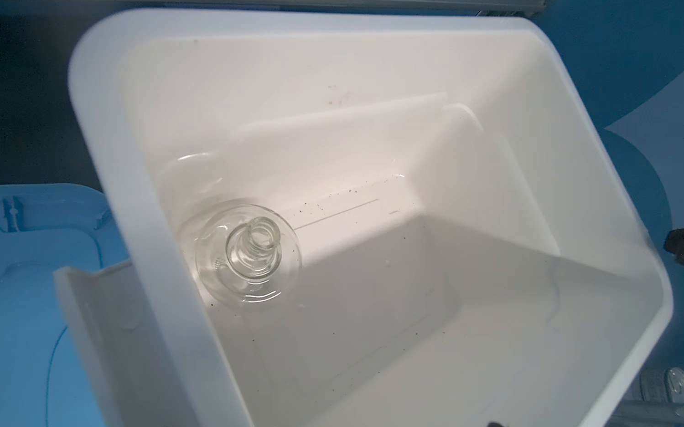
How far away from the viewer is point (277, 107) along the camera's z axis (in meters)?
0.179

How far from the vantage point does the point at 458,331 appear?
0.322 m

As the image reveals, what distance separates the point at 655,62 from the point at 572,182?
0.357 meters

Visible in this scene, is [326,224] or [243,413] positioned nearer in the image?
[243,413]

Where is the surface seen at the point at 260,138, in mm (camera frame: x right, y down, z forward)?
(-51, -40, 191)

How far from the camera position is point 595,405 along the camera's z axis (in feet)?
0.534

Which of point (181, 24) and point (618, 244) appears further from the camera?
point (618, 244)

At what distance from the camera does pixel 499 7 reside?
1.691ft

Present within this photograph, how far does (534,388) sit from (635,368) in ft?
0.186

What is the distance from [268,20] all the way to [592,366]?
0.264 metres

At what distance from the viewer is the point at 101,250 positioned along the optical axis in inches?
8.37

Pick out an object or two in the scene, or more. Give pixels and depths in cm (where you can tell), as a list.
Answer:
- glass flask (249, 250)
- white bin (165, 294): 8.4 cm

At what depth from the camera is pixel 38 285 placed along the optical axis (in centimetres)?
18.9

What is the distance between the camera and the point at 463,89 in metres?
0.303

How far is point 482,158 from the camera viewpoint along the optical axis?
1.091 feet

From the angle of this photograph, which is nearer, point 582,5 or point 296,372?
point 296,372

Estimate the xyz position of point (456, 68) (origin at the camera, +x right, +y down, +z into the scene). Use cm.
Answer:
(8.8, -10.3, 26.4)

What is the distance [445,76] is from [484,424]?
9.50 inches
